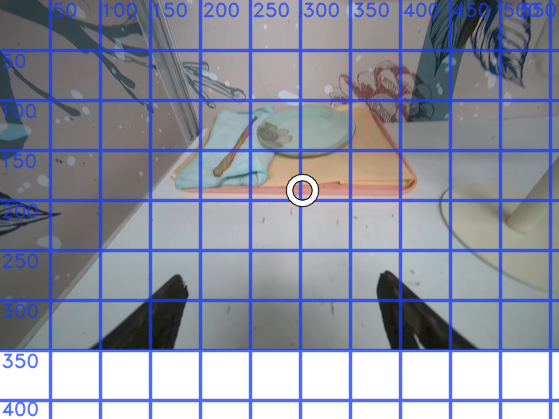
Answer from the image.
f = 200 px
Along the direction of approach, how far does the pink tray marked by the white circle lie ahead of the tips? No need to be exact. Around 191 millimetres
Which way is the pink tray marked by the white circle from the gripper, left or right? Right
